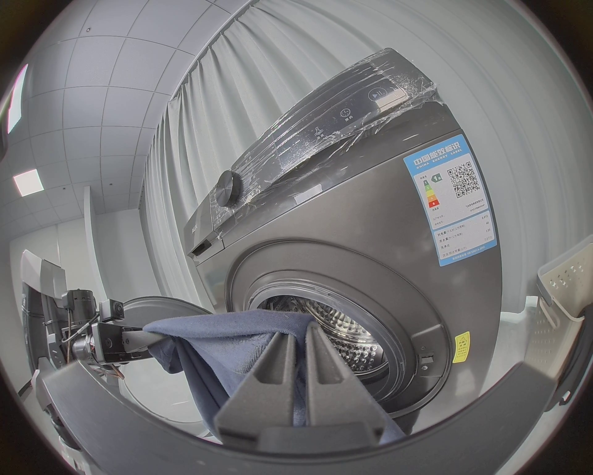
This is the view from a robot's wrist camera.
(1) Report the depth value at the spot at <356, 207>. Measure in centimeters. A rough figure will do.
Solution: 16cm from the camera.
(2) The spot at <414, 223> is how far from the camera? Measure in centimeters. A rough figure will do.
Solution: Roughly 13cm.
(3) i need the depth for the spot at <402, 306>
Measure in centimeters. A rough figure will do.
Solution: The spot at <402, 306> sits about 16cm away.
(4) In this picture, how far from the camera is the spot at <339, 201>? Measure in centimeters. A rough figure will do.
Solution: Roughly 17cm.
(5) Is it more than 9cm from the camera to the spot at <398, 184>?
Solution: Yes
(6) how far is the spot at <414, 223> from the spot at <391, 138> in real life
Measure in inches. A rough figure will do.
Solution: roughly 3in
